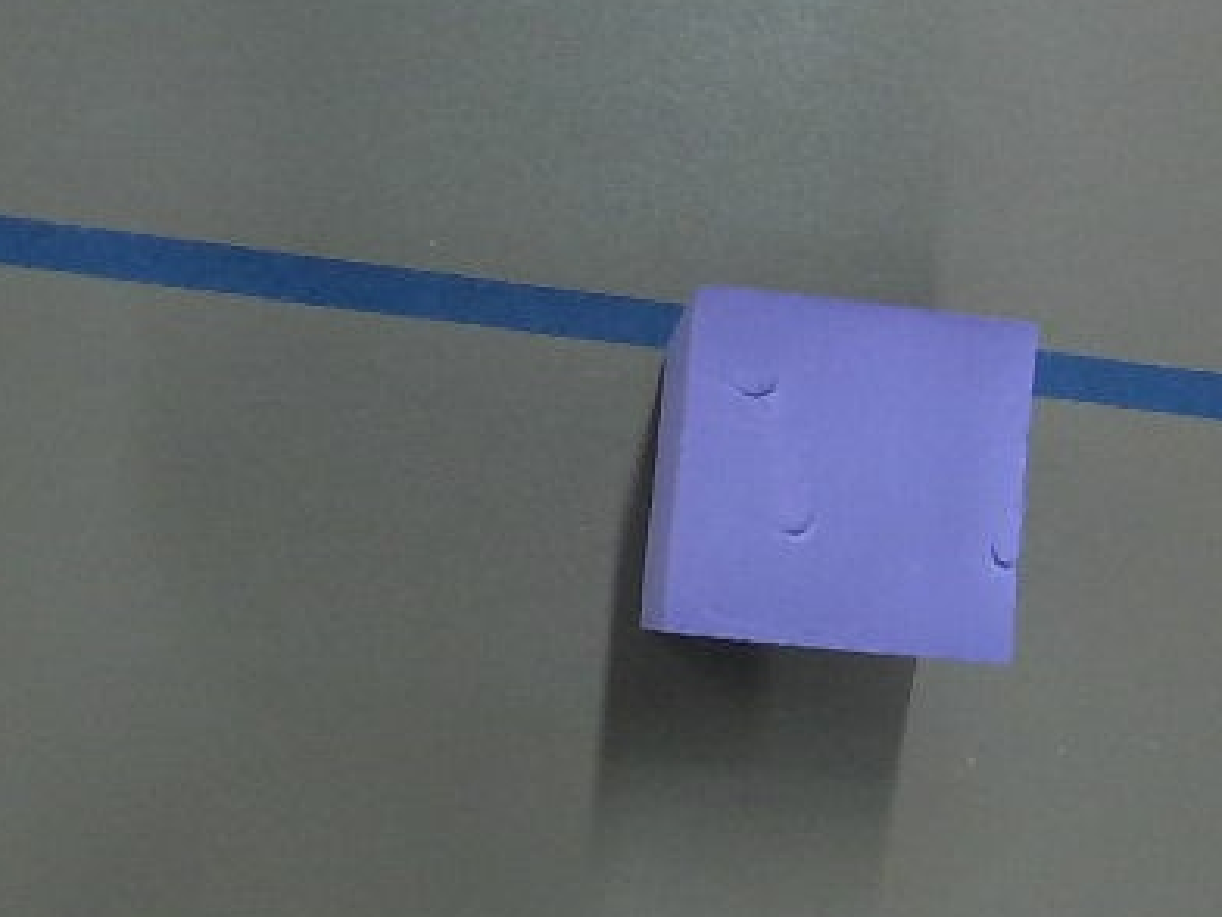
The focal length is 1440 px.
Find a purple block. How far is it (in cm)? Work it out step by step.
Pixel: (840, 441)
Opposite edges: (826, 648), (859, 303)
Span in pixels = √((859 - 826)² + (648 - 303)²) = 347 px
True span ≈ 6.0 cm
Depth = focal length · true span / span in pixels = 1440 · 6.0 / 347 = 24.9 cm
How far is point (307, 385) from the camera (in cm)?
30.2
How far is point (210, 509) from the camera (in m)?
0.300
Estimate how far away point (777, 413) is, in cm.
24.8
